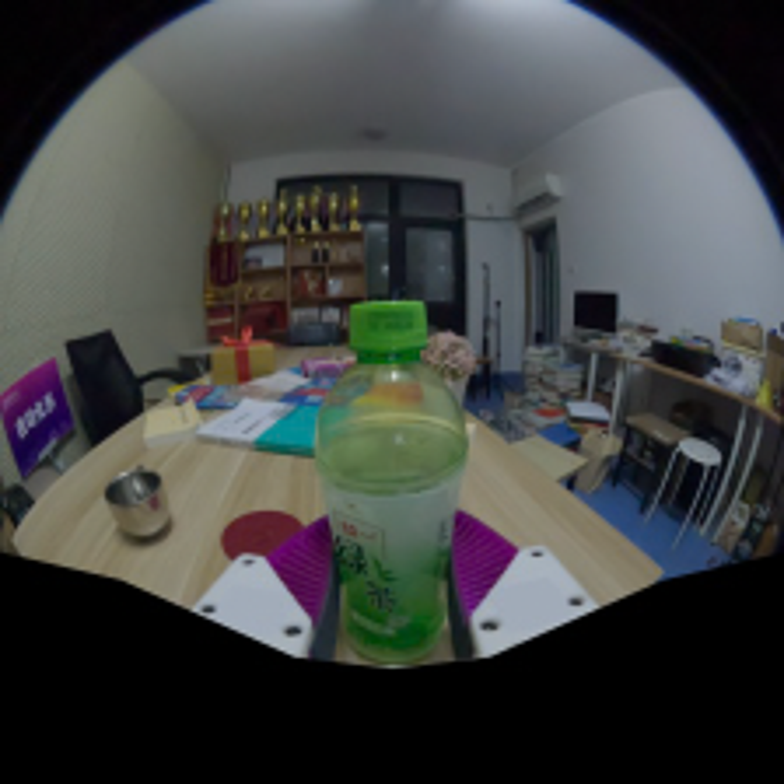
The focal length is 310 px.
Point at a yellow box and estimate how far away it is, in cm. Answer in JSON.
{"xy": [239, 358], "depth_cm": 80.4}
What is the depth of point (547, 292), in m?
3.129
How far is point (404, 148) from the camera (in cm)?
287.7
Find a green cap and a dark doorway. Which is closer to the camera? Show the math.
Green cap: at (390, 330), depth ≈ 9.6 cm
Dark doorway: at (428, 267), depth ≈ 337.1 cm
Compare the depths: 9.6 < 337.1
Closer to the camera: green cap
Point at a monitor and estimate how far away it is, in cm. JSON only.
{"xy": [600, 313], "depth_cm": 203.1}
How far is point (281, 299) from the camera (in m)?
3.103
